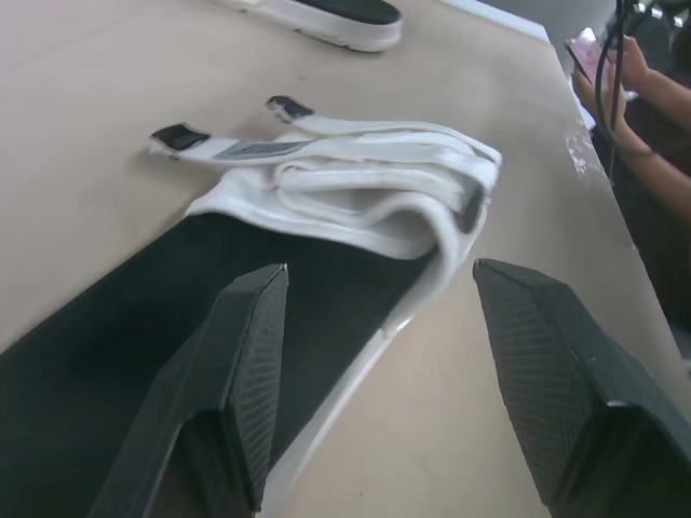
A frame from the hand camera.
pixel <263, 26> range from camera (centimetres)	35
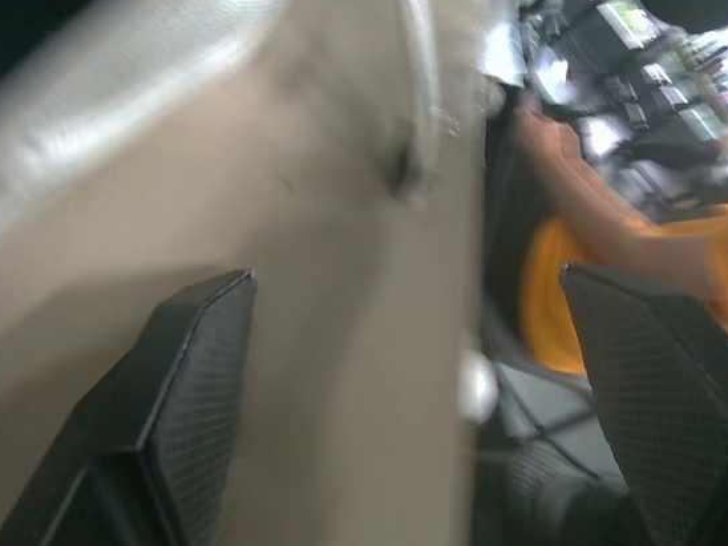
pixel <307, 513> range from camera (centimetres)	8
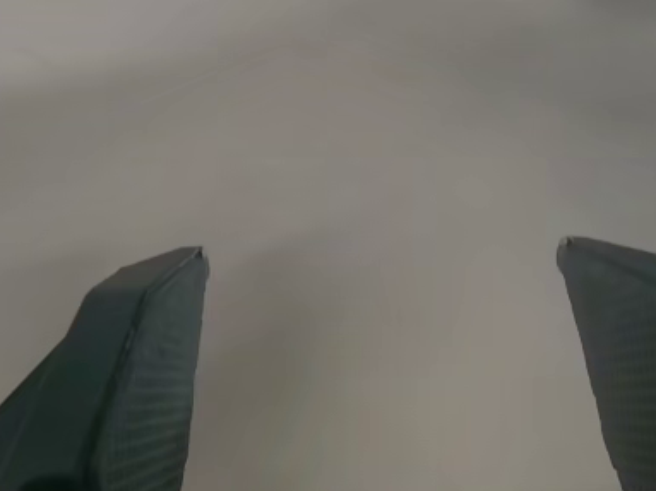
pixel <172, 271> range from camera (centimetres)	8
